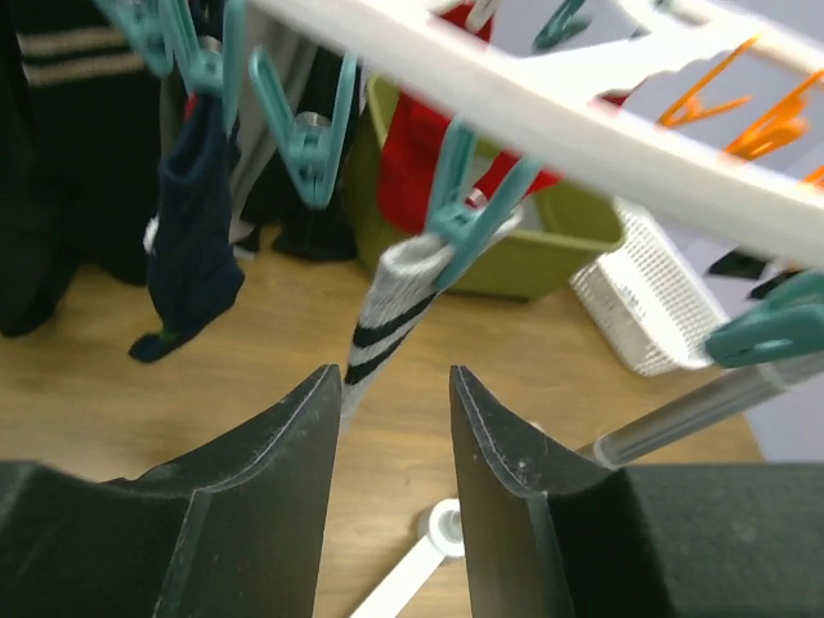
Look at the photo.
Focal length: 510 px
distance gripper fingertips→the navy sock @ x=189, y=192?
11 cm
